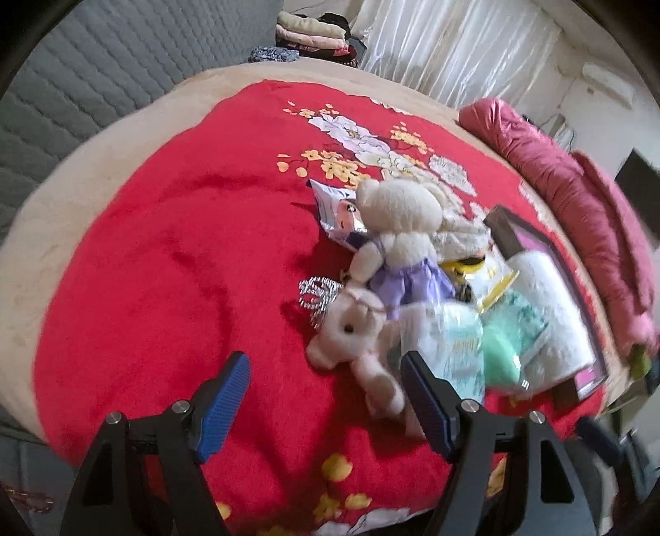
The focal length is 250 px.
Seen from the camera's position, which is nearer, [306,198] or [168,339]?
[168,339]

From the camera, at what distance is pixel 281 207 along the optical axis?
0.698 ft

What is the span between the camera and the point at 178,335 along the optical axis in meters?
0.13

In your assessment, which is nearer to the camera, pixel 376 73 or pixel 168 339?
pixel 168 339

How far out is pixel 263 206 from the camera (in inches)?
8.19

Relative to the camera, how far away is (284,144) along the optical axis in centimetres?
27.7

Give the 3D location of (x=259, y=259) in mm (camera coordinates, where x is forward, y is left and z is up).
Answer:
(175, 48, 20)

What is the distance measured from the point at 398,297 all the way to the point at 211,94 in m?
0.56

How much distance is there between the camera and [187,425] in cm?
6.5

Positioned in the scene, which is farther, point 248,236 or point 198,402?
point 248,236

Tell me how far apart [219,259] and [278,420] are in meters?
0.11

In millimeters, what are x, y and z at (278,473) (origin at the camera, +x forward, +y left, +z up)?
(108, 27, -100)

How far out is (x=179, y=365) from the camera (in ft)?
0.39

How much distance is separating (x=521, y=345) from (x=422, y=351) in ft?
0.32

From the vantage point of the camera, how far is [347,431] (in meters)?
0.13

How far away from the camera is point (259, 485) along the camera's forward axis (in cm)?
10.2

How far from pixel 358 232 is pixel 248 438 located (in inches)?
5.59

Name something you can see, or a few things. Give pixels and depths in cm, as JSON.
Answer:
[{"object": "purple dress", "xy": [413, 283], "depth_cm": 14.9}, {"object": "silver crown", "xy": [318, 295], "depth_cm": 14.5}, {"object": "red flowered blanket", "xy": [165, 248], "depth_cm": 15.3}]
